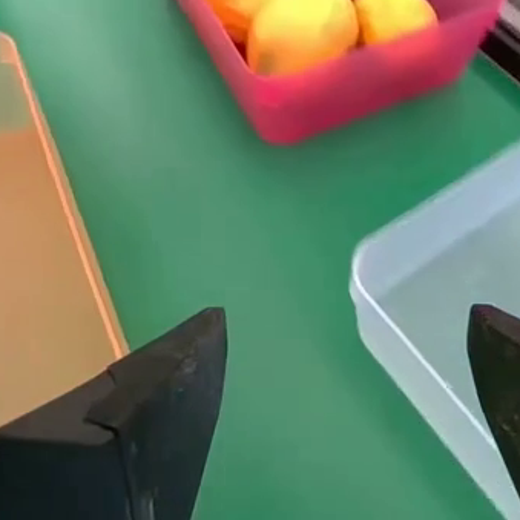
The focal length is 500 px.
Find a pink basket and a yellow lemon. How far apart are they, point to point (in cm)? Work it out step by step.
Pink basket: pixel (301, 103), depth ≈ 31.3 cm
Yellow lemon: pixel (304, 32), depth ≈ 31.5 cm
Offset in the image plane ≈ 4.6 cm
Depth offset = 31.5 − 31.3 = 0.2 cm
Total distance = √(offset in the image plane² + depth offset²) = √(4.6² + 0.2²) = 4.6 cm
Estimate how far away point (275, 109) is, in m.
0.311
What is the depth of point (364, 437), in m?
0.249
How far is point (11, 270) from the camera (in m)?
0.297
